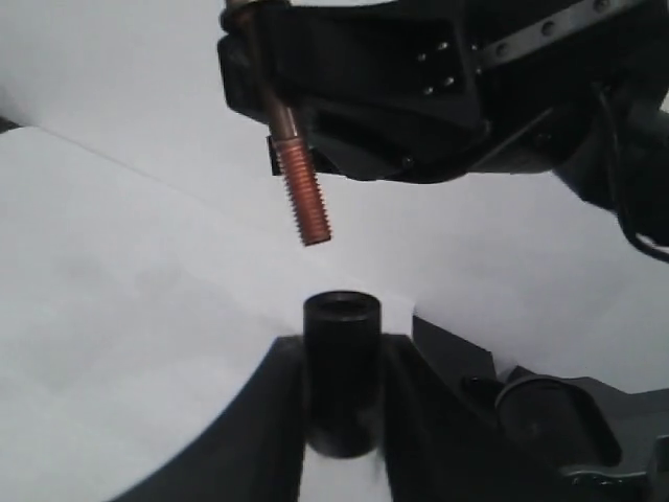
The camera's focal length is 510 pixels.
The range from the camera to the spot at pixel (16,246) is 50.2 cm.
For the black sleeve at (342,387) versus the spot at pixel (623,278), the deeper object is the spot at pixel (623,278).
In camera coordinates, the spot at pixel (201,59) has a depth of 59.2 cm.
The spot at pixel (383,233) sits 63.2 cm from the camera.
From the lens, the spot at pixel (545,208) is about 56.8 cm away.
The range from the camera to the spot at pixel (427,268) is 63.7 cm.
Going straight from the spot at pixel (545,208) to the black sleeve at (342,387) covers 51.8 cm.
